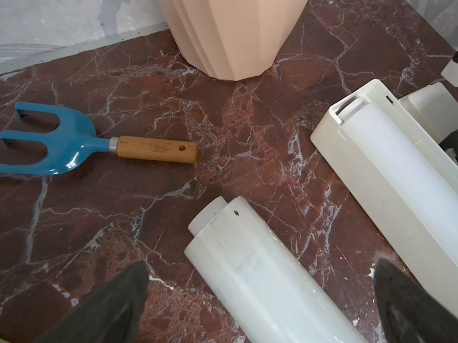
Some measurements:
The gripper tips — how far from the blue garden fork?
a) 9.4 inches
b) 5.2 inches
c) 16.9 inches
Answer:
a
